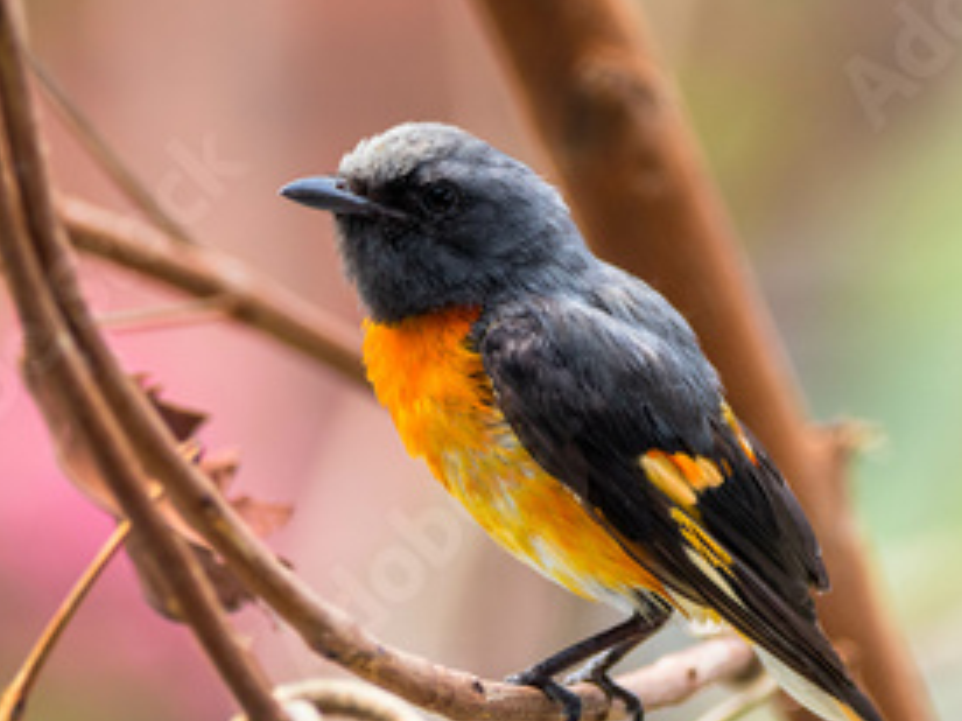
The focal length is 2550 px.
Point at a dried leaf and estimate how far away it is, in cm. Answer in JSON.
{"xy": [204, 460], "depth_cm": 34.6}
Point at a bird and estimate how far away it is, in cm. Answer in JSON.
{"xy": [582, 425], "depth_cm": 37.7}
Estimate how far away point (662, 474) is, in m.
0.373
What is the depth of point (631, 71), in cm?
46.2
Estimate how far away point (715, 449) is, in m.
0.366
